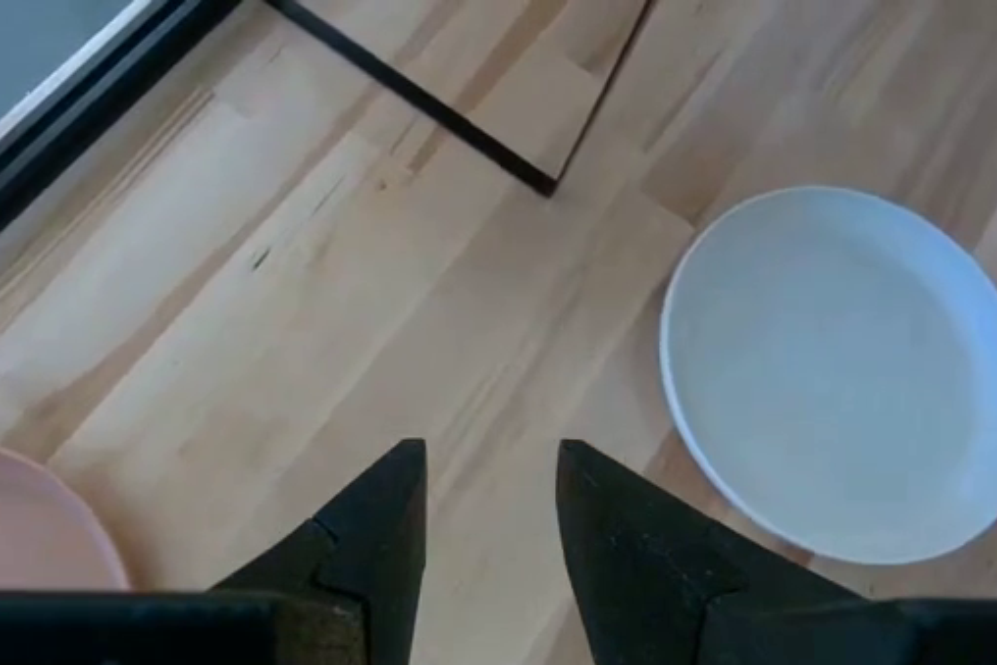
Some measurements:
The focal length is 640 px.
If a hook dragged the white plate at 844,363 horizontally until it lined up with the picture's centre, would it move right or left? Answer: left
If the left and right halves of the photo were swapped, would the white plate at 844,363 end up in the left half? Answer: yes
